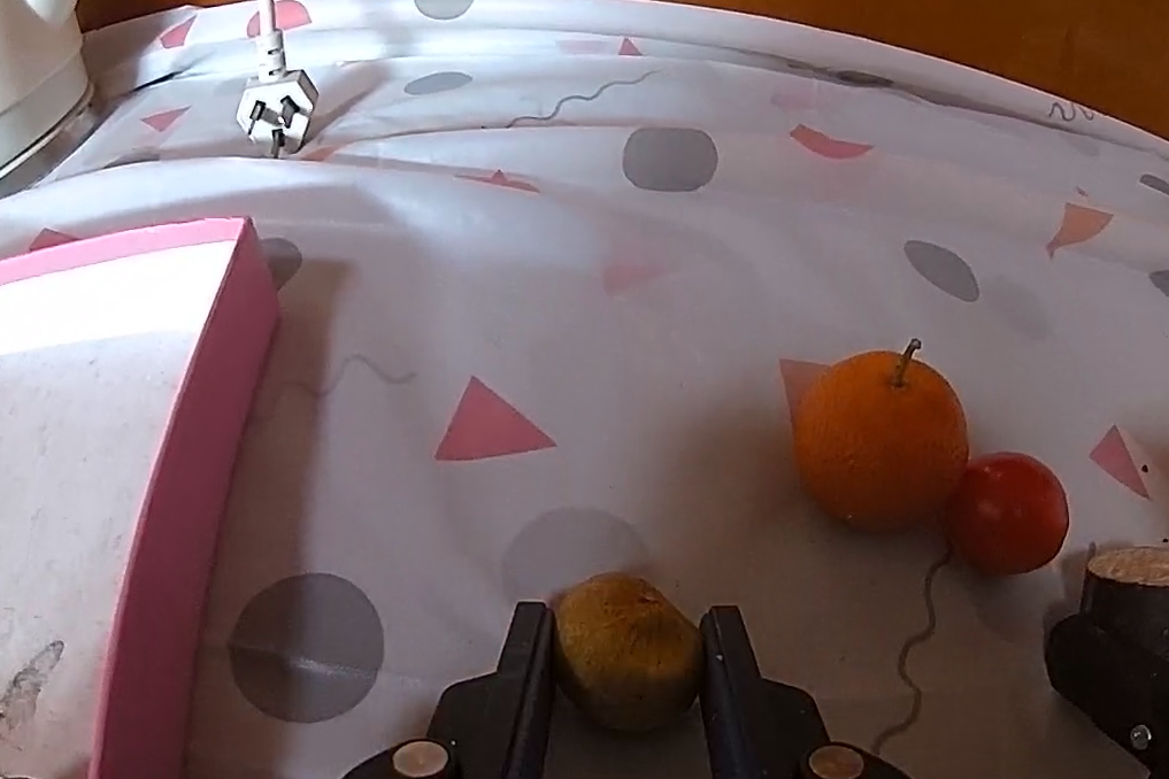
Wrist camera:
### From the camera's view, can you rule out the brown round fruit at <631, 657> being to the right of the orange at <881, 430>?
yes

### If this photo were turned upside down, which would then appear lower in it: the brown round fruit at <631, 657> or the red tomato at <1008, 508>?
the red tomato

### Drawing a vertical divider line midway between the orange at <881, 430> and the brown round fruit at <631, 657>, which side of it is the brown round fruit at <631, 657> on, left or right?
left

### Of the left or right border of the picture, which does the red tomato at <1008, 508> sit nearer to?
right

